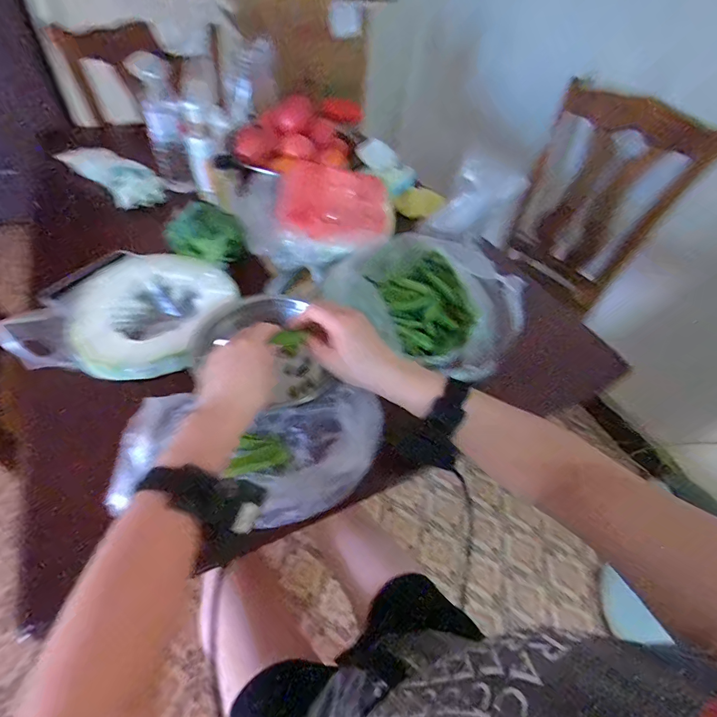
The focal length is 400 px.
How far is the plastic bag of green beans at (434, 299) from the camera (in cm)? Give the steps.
Endpoints: (340, 261), (493, 374)
Physical span ~ 28.3 cm
Apparent span = sqrt((493 - 340)**2 + (374 - 261)**2) = 190 px
Distance = focal length * physical span / apparent span = 400 * 28.3 / 190 = 59.6 cm
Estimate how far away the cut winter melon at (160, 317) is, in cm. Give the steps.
Endpoints: (60, 297), (238, 297)
Physical span ~ 25.7 cm
Apparent span = 238 - 60 = 178 px
Distance = focal length * physical span / apparent span = 400 * 25.7 / 178 = 57.8 cm
